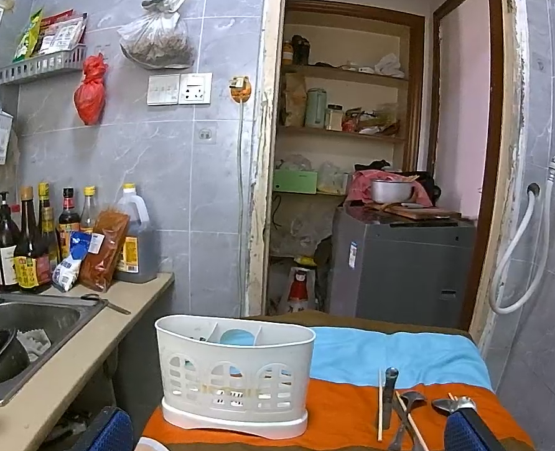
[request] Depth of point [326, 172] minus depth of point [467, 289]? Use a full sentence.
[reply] The depth offset of point [326, 172] relative to point [467, 289] is 45.1 inches.
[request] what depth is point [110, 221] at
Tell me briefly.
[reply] Point [110, 221] has a depth from the camera of 36.1 inches.
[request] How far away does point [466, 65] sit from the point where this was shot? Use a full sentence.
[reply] From the look of it, point [466, 65] is 62.1 inches from the camera.
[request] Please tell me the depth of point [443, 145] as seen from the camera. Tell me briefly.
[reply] Measured from the camera, point [443, 145] is 75.3 inches away.
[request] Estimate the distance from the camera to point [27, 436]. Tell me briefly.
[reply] The depth of point [27, 436] is 13.8 inches.
